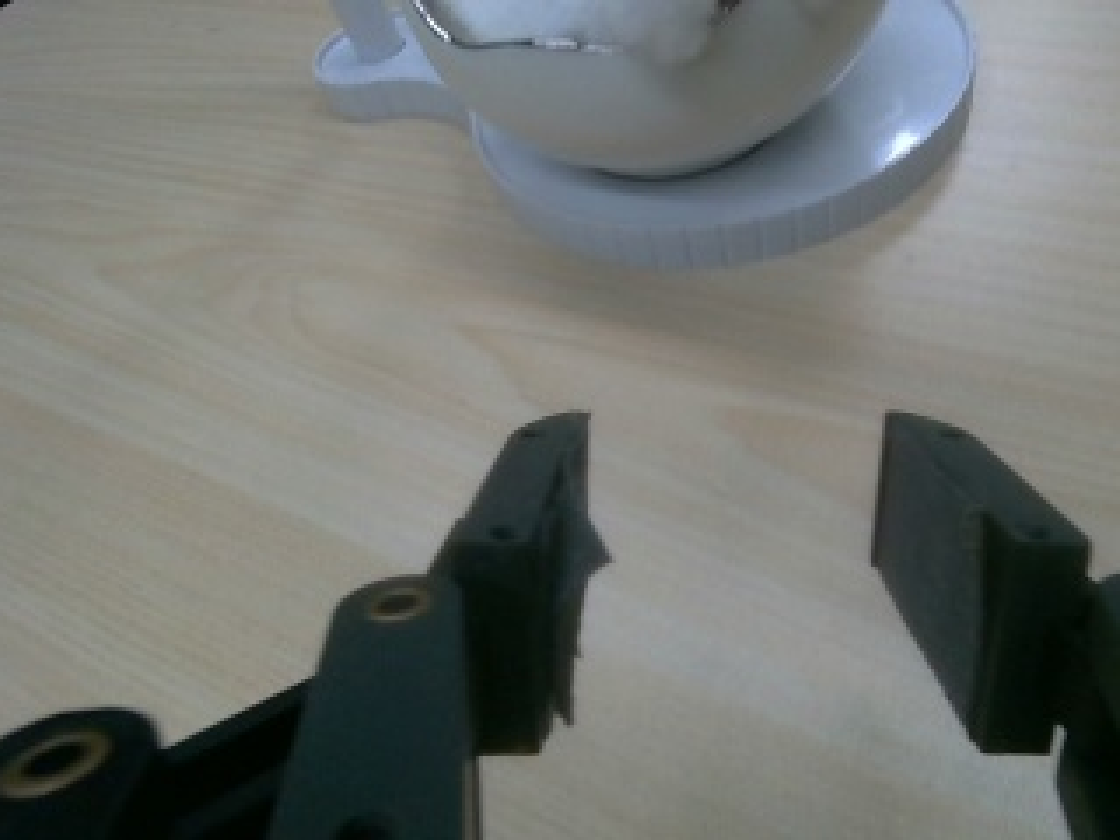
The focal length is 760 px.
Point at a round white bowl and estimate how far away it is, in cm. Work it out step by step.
Position in the image: (624, 113)
Opposite edges: (449, 89), (827, 89)
Span in pixels = 827 - 449 = 378 px
True span ≈ 9.9 cm
Depth = focal length * true span / span in pixels = 760 * 9.9 / 378 = 19.9 cm
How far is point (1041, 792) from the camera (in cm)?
13.2
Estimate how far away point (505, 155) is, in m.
0.24
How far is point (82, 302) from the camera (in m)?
0.27
